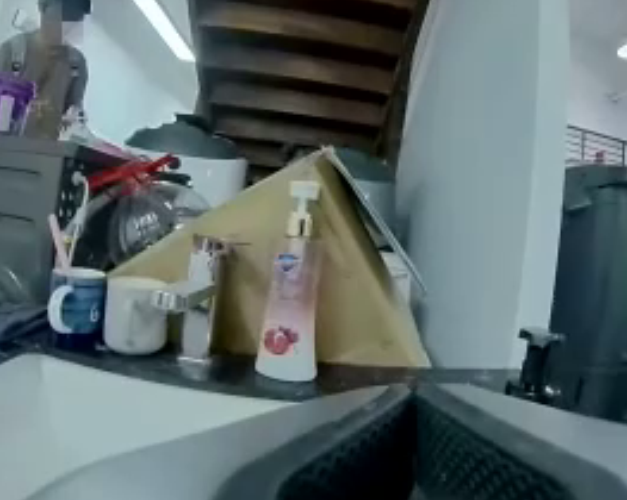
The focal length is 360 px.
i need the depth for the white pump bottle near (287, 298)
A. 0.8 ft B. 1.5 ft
B

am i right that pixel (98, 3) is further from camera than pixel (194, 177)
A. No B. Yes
B

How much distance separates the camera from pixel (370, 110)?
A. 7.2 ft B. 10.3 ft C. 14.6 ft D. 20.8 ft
A

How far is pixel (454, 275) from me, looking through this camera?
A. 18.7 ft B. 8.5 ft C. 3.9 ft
C

